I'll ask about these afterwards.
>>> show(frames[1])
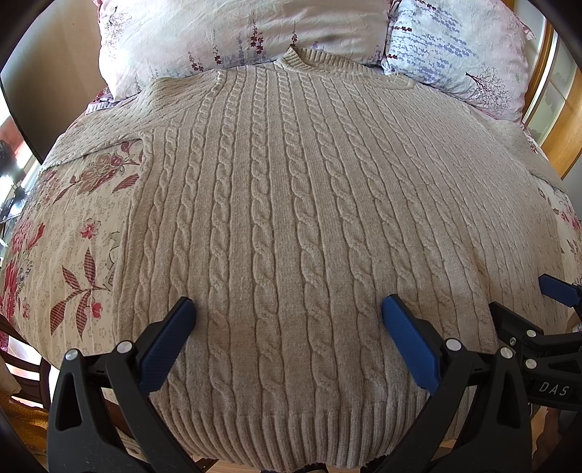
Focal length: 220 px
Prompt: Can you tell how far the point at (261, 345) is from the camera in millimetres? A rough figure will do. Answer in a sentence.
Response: The distance between the lens and the point at (261, 345) is 102 mm.

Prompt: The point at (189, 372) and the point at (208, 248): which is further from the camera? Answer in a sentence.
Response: As for the point at (189, 372) and the point at (208, 248), the farther away is the point at (208, 248).

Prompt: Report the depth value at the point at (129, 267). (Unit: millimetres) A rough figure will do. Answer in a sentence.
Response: In camera coordinates, the point at (129, 267) has a depth of 119 mm.

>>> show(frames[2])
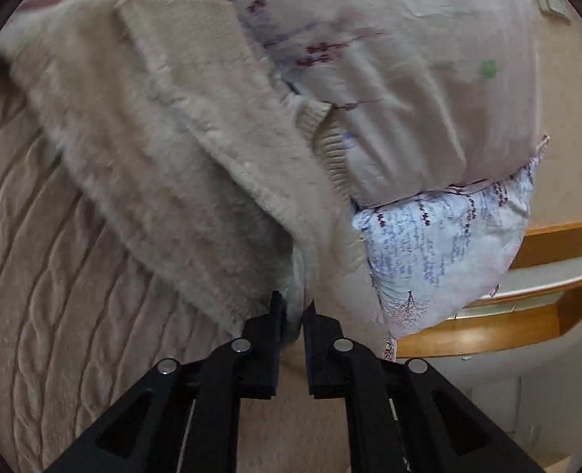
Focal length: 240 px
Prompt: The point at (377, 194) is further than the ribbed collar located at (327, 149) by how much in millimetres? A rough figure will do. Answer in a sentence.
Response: Subtracting the depth of the ribbed collar located at (327, 149) from that of the point at (377, 194) gives 56 mm.

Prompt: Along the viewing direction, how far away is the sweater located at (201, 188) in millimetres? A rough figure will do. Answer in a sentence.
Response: The distance from the camera to the sweater located at (201, 188) is 103 mm.

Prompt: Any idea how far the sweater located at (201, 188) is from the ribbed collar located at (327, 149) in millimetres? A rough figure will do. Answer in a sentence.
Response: The distance separating the sweater located at (201, 188) and the ribbed collar located at (327, 149) is roughly 170 mm.

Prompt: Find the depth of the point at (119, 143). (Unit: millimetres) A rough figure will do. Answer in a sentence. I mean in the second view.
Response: By my estimate, the point at (119, 143) is 71 mm from the camera.

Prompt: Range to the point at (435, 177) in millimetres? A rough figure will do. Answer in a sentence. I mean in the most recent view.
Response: The range from the camera to the point at (435, 177) is 269 mm.

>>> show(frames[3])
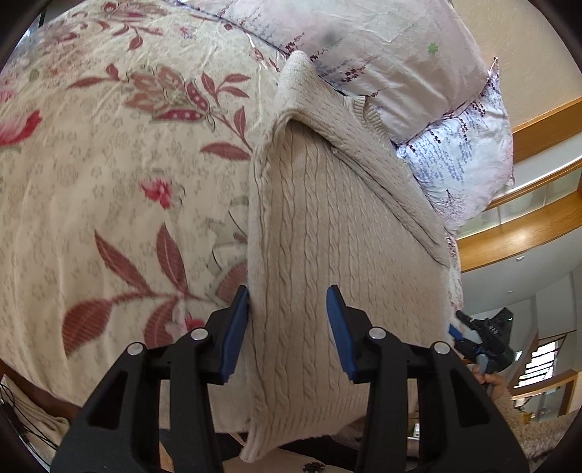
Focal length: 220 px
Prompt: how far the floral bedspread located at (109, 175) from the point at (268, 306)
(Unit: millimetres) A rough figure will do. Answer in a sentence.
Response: The distance separating the floral bedspread located at (109, 175) and the point at (268, 306) is roughly 122 mm.

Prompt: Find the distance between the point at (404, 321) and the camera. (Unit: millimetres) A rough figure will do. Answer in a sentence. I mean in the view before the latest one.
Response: In camera coordinates, the point at (404, 321) has a depth of 438 mm.

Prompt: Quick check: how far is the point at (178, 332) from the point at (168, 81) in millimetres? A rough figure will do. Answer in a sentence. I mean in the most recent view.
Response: Going straight from the point at (178, 332) to the point at (168, 81) covers 187 mm.

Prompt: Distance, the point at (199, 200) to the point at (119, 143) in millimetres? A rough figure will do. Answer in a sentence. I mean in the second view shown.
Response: distance from the point at (199, 200) to the point at (119, 143) is roughly 46 mm

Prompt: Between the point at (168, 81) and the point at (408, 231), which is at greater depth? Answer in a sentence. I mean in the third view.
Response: Ranking the point at (168, 81) and the point at (408, 231) by depth, the farther comes out as the point at (408, 231).

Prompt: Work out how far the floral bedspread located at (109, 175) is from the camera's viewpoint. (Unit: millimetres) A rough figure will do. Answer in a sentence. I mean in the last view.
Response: Seen from the camera, the floral bedspread located at (109, 175) lies at a depth of 90 mm.

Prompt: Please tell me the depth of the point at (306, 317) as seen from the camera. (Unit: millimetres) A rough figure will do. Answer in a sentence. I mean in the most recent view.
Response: The z-distance from the camera to the point at (306, 317) is 143 mm.

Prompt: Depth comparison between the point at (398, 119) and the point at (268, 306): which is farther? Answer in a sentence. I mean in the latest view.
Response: Checking the point at (398, 119) against the point at (268, 306), the farther from the camera turns out to be the point at (398, 119).

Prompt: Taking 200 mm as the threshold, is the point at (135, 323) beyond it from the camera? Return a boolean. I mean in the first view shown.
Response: false

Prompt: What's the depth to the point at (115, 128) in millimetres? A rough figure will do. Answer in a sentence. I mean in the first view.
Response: The point at (115, 128) lies at roughly 221 mm from the camera.

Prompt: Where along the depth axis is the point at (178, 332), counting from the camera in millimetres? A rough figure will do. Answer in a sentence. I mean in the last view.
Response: Measured from the camera, the point at (178, 332) is 97 mm away.

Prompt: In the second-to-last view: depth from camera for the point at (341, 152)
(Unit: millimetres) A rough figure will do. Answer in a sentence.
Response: The point at (341, 152) lies at roughly 243 mm from the camera.

